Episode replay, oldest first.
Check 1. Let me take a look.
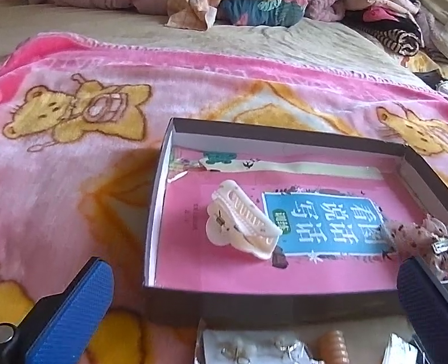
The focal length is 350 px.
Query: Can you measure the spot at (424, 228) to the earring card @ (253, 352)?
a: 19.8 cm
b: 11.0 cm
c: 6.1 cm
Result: a
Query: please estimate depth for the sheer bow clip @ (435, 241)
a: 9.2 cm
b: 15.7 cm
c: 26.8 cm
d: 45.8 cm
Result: c
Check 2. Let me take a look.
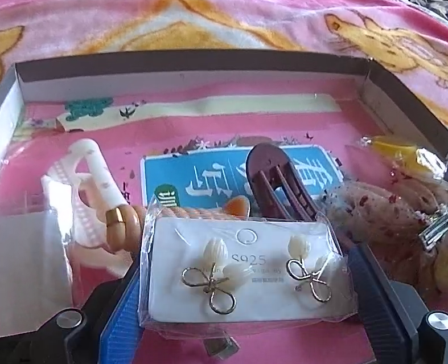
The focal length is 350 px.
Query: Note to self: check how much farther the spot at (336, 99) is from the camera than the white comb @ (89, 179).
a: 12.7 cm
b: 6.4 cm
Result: a
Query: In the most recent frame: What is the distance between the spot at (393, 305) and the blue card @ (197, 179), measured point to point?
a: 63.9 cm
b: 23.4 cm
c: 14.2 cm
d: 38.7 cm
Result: c
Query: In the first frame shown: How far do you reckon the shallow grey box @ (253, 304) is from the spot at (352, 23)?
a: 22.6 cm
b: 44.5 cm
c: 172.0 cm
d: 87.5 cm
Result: c
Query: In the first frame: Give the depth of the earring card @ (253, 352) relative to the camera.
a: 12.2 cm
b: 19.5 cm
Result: b
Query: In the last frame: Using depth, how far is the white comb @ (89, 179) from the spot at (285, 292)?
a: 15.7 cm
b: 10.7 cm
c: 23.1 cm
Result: b
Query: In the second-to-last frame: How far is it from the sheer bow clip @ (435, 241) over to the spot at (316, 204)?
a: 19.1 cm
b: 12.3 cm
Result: b
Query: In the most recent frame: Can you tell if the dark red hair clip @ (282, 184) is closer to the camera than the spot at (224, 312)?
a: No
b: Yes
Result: a
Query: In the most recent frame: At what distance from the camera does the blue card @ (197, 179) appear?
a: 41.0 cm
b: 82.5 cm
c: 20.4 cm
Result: c
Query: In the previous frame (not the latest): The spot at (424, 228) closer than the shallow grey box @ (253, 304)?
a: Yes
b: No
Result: b
